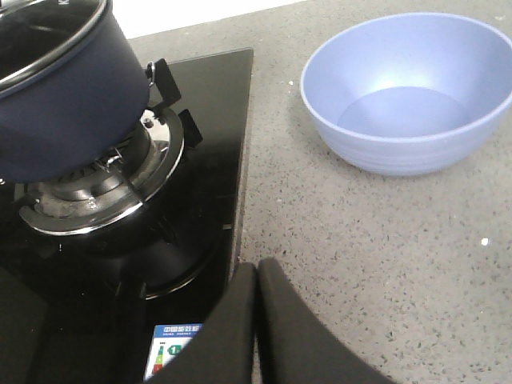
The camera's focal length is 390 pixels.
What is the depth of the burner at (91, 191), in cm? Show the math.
Physical span ≈ 16.1 cm
Opposite edges: (34, 228), (183, 134)
Apparent span = √((183 − 34)² + (228 − 134)²) = 176 px
Distance from the camera = focal length × physical span ÷ apparent span = 390 × 16.1 ÷ 176 = 35.7 cm
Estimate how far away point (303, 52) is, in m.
0.466
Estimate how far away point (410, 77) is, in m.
0.354
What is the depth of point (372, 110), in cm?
35.0
